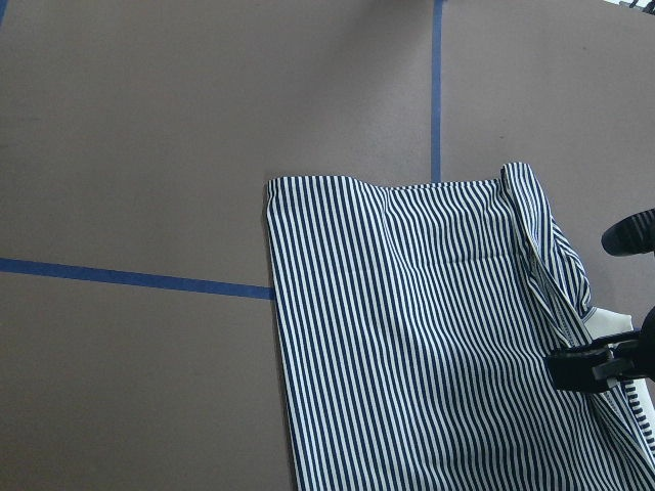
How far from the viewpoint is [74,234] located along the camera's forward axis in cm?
36.8

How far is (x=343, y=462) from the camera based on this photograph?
37.2cm

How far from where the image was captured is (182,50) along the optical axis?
0.427m

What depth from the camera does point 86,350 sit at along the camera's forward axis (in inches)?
13.81

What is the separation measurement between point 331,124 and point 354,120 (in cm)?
2.4

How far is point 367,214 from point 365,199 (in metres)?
0.014

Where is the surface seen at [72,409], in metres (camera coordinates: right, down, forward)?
(-0.183, 0.115, 0.339)

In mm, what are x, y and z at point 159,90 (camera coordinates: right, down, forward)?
(-147, -137, 413)

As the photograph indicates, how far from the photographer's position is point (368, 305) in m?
0.406

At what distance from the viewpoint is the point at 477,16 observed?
519 millimetres

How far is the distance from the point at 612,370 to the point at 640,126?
1.176ft

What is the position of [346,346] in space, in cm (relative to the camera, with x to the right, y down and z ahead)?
(1.5, 8.1, 39.4)

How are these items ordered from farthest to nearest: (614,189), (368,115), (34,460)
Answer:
(614,189) > (368,115) > (34,460)

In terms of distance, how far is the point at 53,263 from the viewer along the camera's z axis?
360 mm

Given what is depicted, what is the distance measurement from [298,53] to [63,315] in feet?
1.006

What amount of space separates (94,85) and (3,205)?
0.122 metres

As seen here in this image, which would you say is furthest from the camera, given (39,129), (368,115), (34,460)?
(368,115)

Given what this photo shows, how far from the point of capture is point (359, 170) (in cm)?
44.0

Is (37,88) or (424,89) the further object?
(424,89)

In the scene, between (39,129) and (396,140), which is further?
(396,140)

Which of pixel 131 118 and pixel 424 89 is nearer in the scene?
pixel 131 118

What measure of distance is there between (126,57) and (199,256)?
188 millimetres

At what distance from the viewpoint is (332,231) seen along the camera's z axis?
41.4cm
